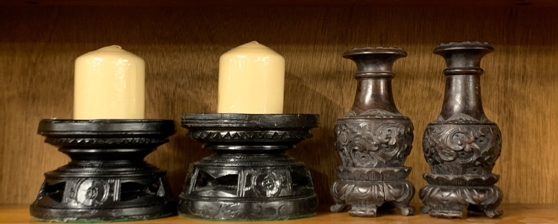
Input: In terms of distance from the camera, does the candlestick rim lip seen at <106, 127> exceed the surface at <497, 80>?
Output: nope
Input: From this vantage point, how far off is the carved foot seen at <459, 200>?
Output: Somewhere near 32.3 inches.
Input: From where this photo was taken, how far away is the cream pillar candle seen at <109, 85>?
Output: It's about 32.7 inches away.
Input: does the surface at <359, 10> sit closer to the lens than the surface at <128, 98> does
Output: nope
Input: Between the candlestick rim lip seen at <106, 127> and the scalloped carved rim seen at <249, 135>, how far is it?
Output: ~5.5 inches
Input: Could you estimate how far the scalloped carved rim seen at <249, 135> is from the camera?
Output: Its depth is about 32.3 inches.
Input: Compute the depth of the surface at <76, 187> in camera coordinates.
Output: The depth is 32.1 inches.
Input: Any idea how far the cream pillar candle seen at <109, 85> is from the carved foot seen at <459, 200>?
Output: It's about 14.5 inches.
